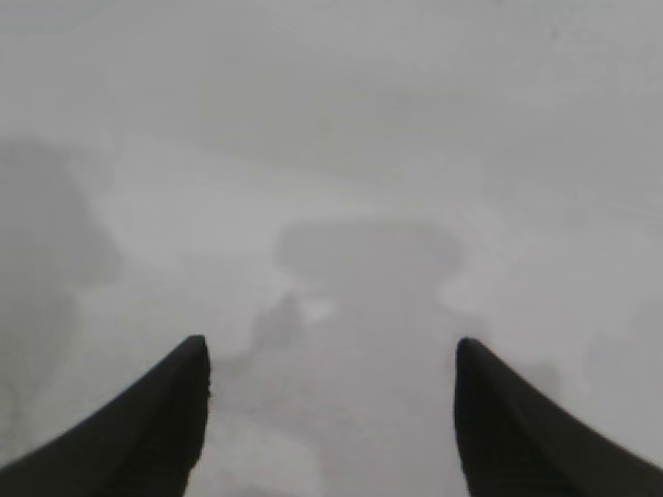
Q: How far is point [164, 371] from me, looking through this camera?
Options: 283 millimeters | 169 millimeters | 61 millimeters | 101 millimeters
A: 101 millimeters
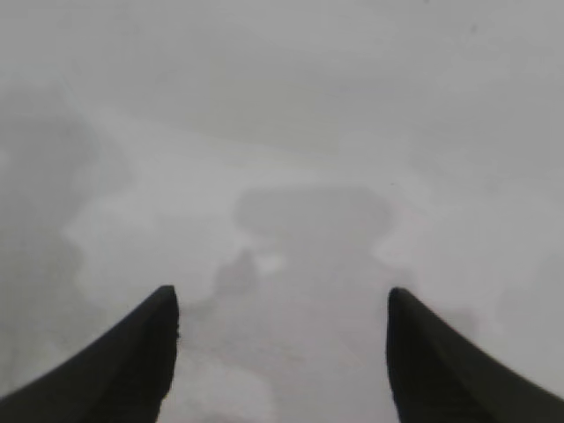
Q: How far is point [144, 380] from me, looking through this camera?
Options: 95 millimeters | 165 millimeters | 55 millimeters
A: 95 millimeters
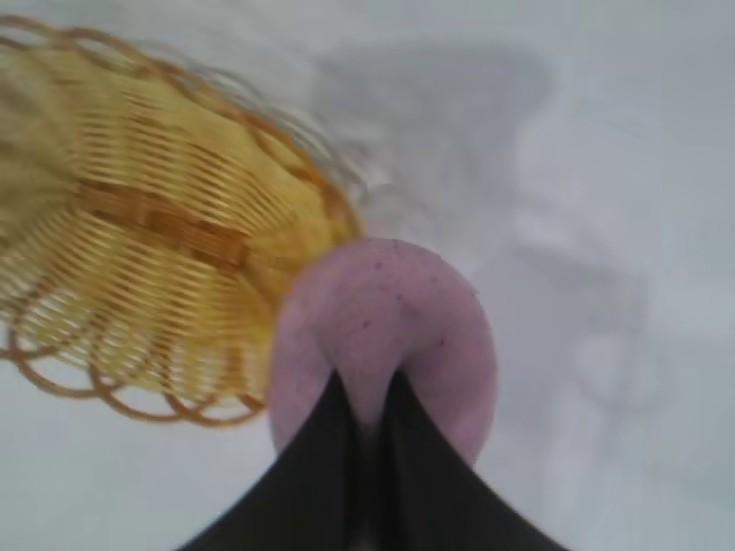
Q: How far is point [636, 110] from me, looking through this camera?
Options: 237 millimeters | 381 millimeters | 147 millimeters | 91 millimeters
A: 237 millimeters
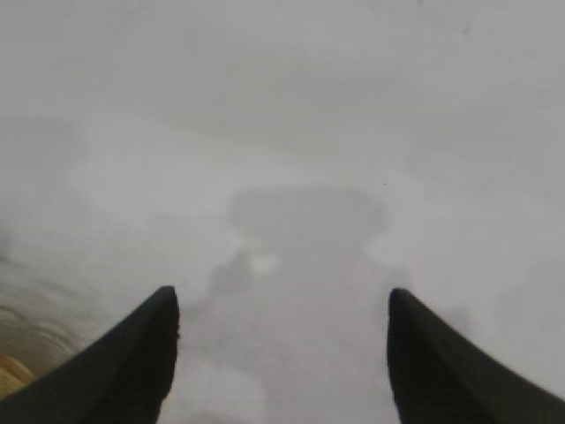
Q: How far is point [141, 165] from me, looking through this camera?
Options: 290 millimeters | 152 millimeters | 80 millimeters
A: 290 millimeters
